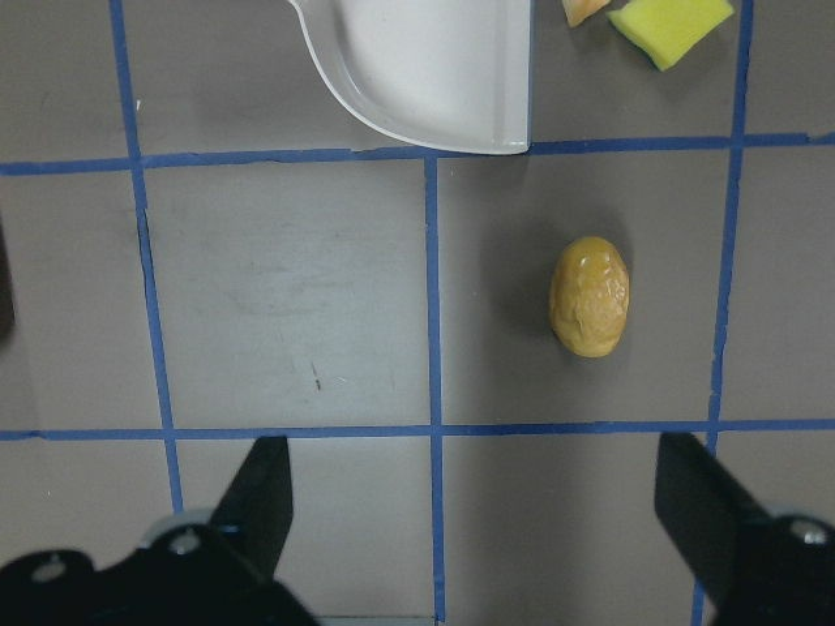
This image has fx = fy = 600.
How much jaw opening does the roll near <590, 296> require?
About 58 millimetres
